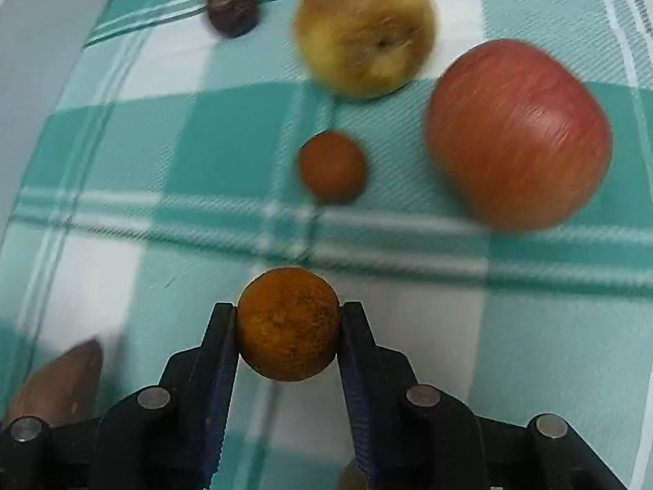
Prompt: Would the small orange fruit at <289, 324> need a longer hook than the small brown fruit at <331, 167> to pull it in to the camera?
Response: No

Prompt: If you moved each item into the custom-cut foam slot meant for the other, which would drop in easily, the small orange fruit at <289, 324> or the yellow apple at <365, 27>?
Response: The small orange fruit

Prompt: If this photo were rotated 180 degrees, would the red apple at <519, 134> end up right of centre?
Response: No

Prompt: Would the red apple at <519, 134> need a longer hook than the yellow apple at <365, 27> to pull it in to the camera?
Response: No

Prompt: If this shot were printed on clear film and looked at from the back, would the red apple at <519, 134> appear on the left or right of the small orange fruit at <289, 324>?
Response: Left

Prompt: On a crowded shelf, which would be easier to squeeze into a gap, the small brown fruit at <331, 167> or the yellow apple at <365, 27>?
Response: The small brown fruit

